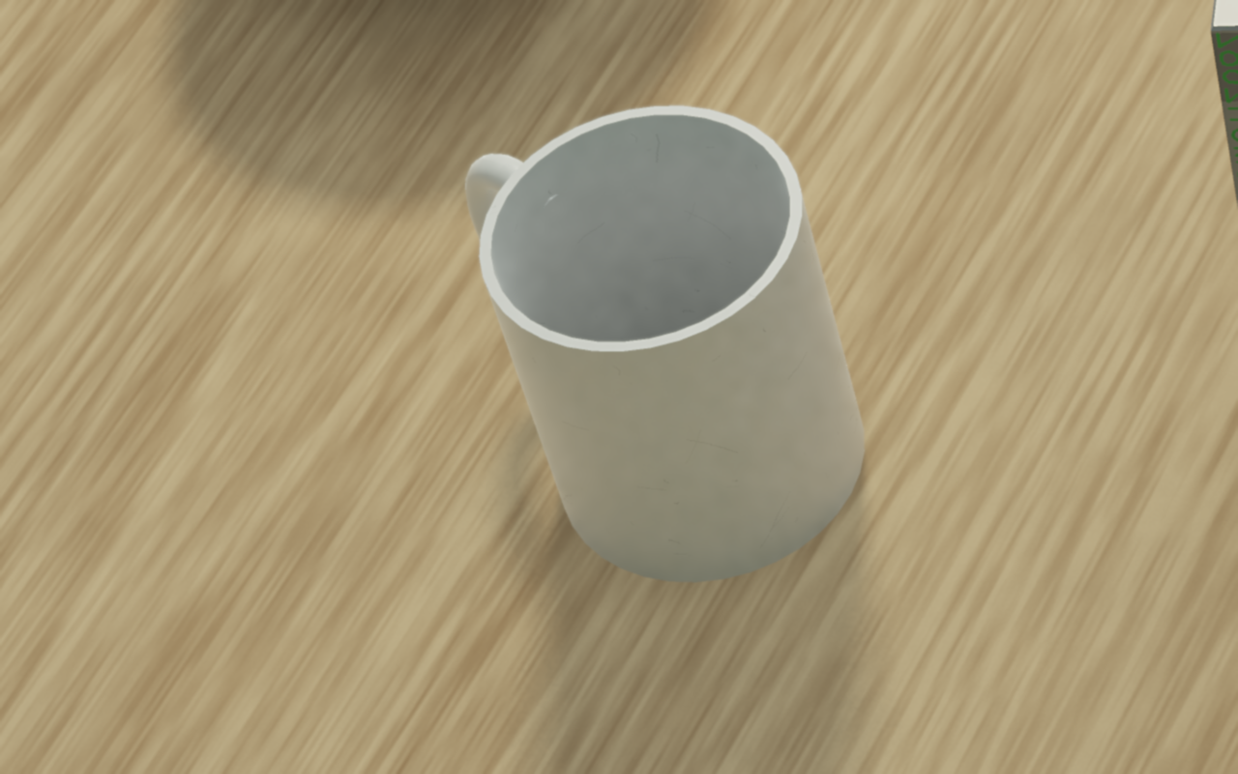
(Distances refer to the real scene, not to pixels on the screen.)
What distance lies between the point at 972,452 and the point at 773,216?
8.4 centimetres

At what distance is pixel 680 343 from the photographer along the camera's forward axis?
1.072 meters

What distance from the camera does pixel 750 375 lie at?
109.0 cm

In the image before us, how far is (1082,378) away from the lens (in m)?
1.160

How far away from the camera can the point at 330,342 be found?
1227 mm

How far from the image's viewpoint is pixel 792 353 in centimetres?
109.8

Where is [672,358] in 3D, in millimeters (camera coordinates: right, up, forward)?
(13, 7, 1075)

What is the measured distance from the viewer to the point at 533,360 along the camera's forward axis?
1094 mm

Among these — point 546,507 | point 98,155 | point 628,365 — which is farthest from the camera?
point 98,155

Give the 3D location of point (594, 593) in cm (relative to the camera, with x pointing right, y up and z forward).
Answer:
(-0.7, -5.5, 114.7)

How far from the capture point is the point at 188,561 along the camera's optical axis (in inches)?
46.65

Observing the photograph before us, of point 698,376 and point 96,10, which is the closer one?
point 698,376

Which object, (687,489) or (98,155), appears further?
(98,155)

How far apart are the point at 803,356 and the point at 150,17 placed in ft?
1.044

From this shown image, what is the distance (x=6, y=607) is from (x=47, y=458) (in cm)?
5.3

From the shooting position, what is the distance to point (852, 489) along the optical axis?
115.1 cm

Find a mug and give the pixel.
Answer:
(699, 402)

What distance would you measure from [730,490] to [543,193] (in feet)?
0.304
